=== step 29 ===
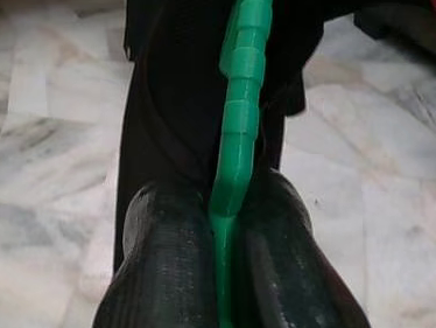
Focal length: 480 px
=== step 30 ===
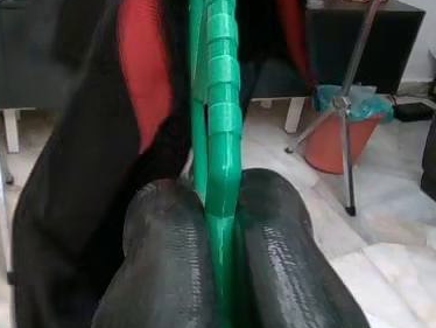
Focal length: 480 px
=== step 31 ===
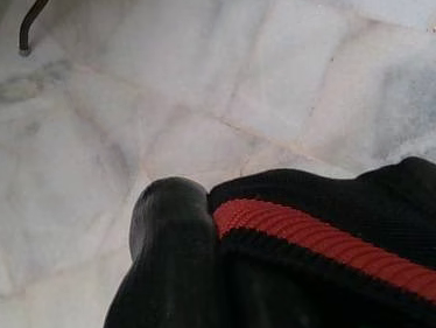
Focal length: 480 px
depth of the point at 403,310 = 6.1 cm
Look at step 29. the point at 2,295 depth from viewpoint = 91.8 cm
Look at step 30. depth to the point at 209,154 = 8.0 cm
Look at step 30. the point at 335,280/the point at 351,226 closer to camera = The point at 335,280
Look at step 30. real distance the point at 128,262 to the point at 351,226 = 151.3 cm
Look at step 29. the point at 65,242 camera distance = 101.4 cm
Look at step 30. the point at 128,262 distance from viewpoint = 7.0 cm
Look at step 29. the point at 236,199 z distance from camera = 7.6 cm
